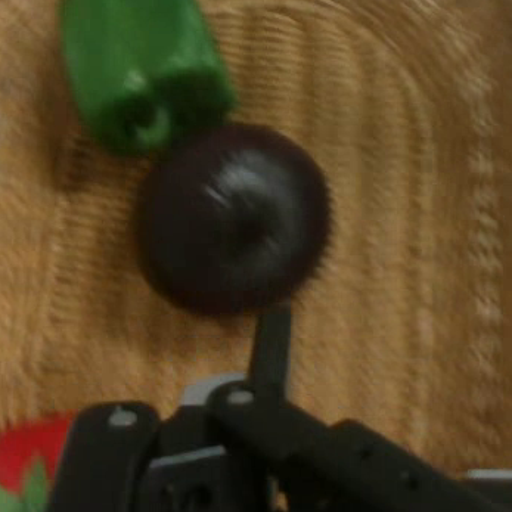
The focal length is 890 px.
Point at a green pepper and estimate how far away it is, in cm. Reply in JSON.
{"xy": [149, 80], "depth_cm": 35.7}
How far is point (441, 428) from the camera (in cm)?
36.2
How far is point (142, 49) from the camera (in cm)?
36.1
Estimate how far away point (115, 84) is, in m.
0.355
